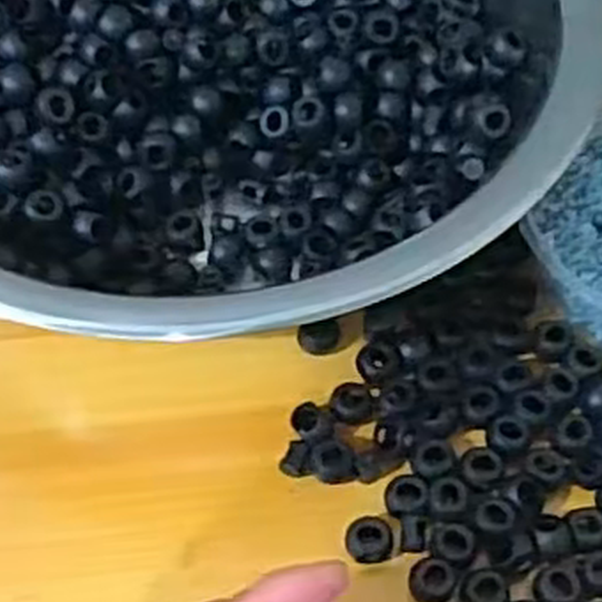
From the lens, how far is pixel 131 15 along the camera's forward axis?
46.1 cm

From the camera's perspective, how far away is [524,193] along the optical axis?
0.36 m

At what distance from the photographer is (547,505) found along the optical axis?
0.39 meters

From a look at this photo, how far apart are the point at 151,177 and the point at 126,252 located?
0.04 metres

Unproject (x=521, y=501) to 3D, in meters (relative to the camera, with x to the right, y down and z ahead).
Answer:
(0.081, 0.074, 0.379)

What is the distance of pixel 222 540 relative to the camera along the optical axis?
391 millimetres

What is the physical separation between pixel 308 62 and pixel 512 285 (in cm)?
13.6

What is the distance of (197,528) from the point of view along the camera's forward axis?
1.298ft

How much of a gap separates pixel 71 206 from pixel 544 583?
0.769 feet

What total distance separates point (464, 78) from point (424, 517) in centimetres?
18.8

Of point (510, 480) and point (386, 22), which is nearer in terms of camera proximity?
point (510, 480)

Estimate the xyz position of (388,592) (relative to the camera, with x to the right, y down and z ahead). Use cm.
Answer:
(3.2, 10.8, 37.8)

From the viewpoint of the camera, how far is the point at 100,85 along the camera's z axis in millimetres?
447

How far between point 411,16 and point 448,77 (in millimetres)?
40

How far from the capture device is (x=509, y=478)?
0.39 meters

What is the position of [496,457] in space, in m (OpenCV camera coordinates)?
(0.075, 0.060, 0.393)

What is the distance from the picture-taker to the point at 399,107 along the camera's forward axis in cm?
46.1

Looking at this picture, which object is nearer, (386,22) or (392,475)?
(392,475)

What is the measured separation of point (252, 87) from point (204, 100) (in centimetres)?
2.7

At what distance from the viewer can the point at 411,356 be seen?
1.367 ft
